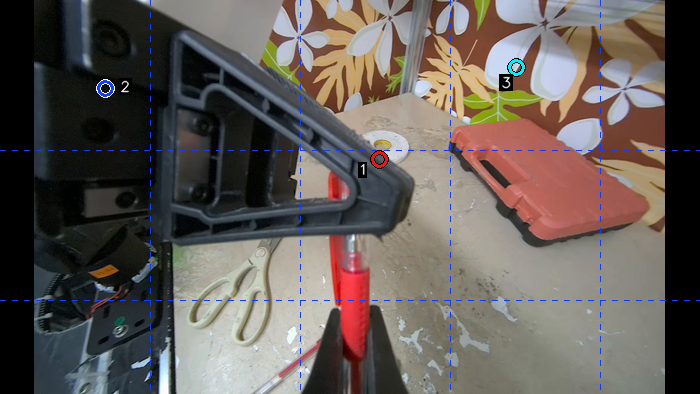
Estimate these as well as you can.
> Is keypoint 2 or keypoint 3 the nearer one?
keypoint 2
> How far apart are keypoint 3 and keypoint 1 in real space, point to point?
roughly 62.0 cm
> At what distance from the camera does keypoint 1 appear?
roughly 6.6 cm
